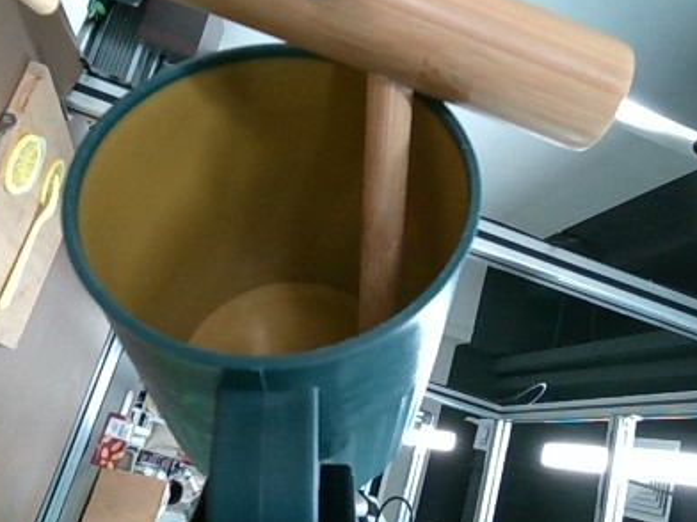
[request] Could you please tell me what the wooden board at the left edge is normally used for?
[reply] Cutting food on
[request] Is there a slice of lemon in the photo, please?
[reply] Yes, there is a lemon slice on the left.
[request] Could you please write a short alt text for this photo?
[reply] Wooden-handled tool in a container
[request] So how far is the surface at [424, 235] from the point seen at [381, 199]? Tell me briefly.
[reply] Roughly 2.0 cm.
